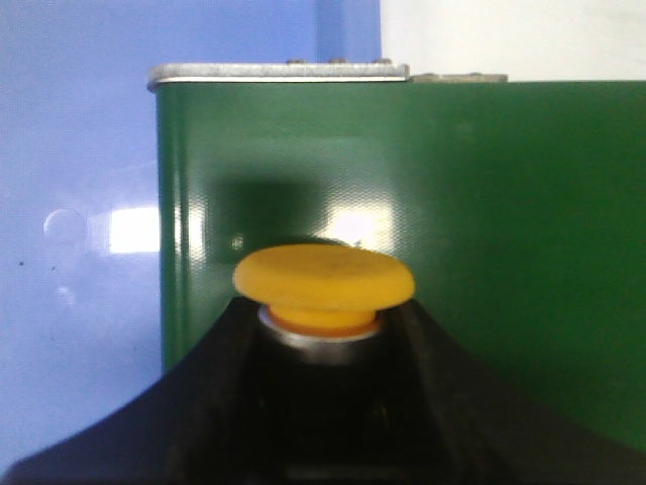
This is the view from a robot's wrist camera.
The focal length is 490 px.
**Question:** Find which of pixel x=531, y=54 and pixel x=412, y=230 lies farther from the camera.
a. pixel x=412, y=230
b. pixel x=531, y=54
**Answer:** b

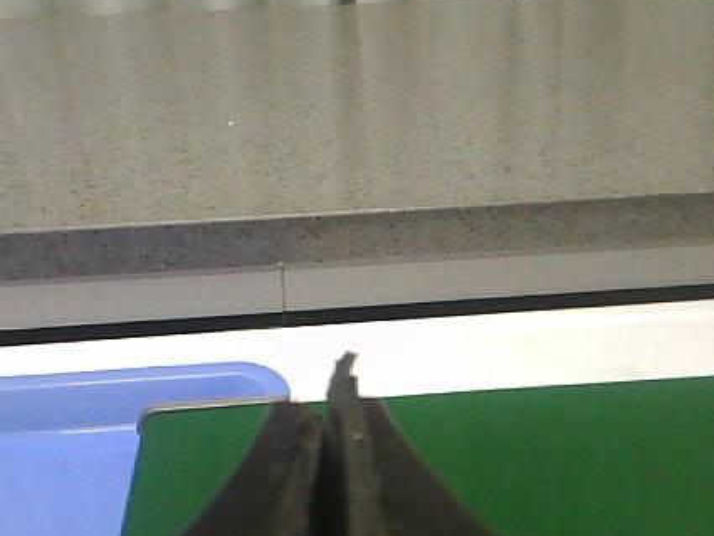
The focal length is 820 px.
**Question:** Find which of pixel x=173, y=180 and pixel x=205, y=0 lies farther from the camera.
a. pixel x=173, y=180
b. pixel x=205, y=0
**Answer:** b

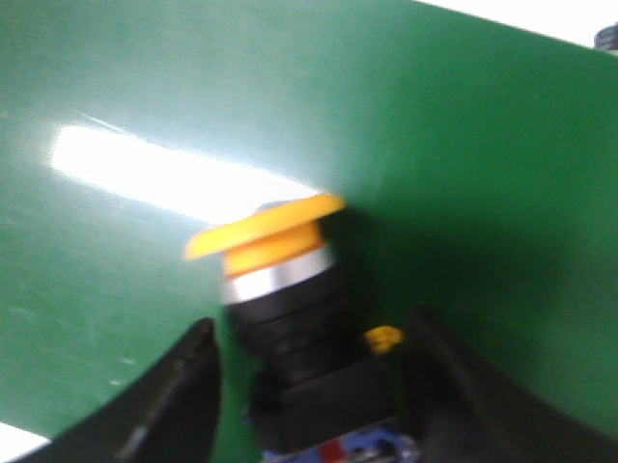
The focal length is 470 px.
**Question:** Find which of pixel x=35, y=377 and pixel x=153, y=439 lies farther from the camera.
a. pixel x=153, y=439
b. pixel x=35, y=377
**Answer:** b

